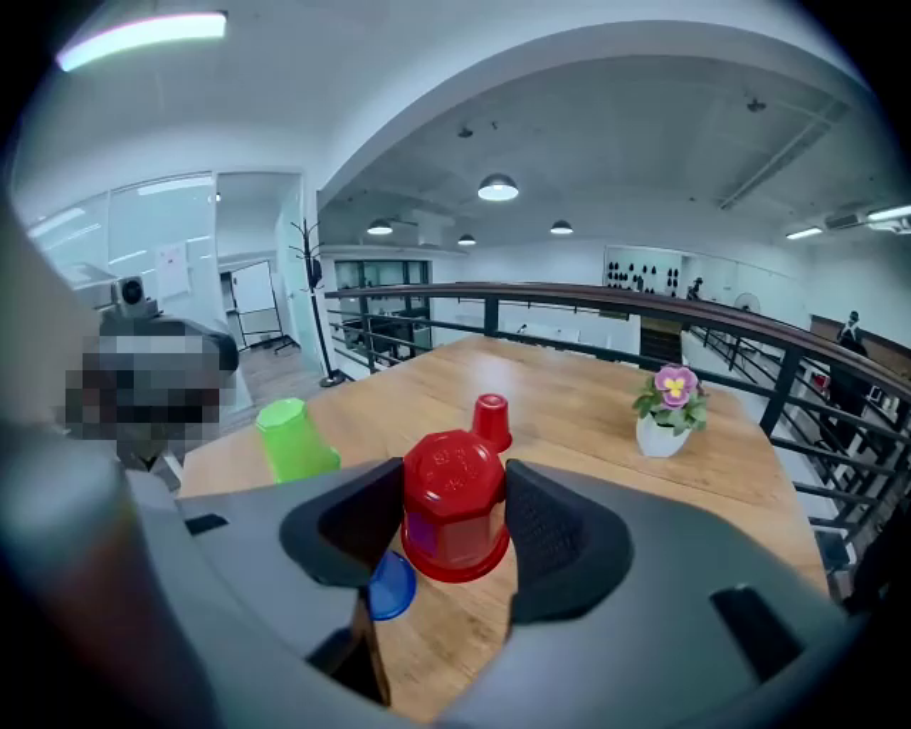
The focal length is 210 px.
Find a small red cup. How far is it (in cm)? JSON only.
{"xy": [493, 425], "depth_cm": 30.4}
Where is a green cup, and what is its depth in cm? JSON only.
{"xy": [295, 440], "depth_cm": 15.4}
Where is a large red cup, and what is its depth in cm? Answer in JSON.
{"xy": [451, 504], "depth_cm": 7.7}
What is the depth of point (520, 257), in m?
5.500
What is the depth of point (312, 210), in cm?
172.1
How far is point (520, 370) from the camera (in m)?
0.582
